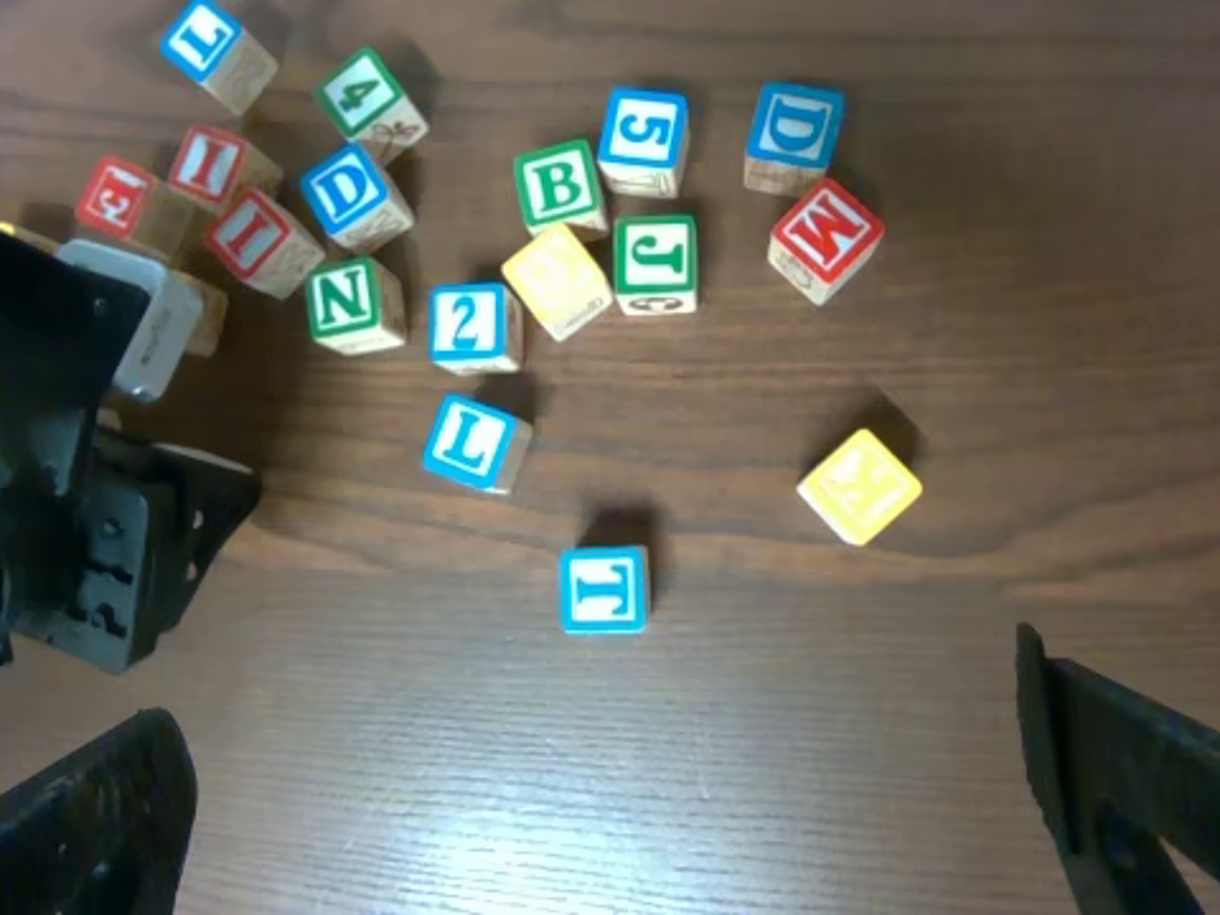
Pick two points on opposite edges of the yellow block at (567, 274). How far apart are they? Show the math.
Real size ~ 3.1 cm
Edge pixels: (526, 305), (591, 257)
Size in pixels = sqrt((591 - 526)**2 + (305 - 257)**2) = 81 px
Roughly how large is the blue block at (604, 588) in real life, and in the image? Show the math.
Real size ~ 3.1 cm
Edge pixels: (604, 547), (604, 634)
Size in pixels = 634 - 547 = 87 px
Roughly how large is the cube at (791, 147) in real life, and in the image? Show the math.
Real size ~ 3.9 cm
Edge pixels: (782, 195), (803, 88)
Size in pixels = sqrt((803 - 782)**2 + (195 - 88)**2) = 109 px
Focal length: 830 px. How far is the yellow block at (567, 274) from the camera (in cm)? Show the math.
Depth = focal length * real size / size in pixels = 830 * 3.1 / 81 = 31.8 cm
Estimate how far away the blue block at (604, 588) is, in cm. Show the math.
Depth = focal length * real size / size in pixels = 830 * 3.1 / 87 = 29.6 cm
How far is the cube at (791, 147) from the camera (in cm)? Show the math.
Depth = focal length * real size / size in pixels = 830 * 3.9 / 109 = 29.7 cm
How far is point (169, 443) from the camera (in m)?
0.371
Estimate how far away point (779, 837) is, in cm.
31.2
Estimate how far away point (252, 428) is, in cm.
36.4
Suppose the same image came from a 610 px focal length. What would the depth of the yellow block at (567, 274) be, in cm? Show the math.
Depth = focal length * real size / size in pixels = 610 * 3.1 / 81 = 23.3 cm
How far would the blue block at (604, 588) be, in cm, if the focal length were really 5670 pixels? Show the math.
Depth = focal length * real size / size in pixels = 5670 * 3.1 / 87 = 202.0 cm
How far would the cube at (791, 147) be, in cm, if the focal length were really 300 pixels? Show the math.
Depth = focal length * real size / size in pixels = 300 * 3.9 / 109 = 10.7 cm
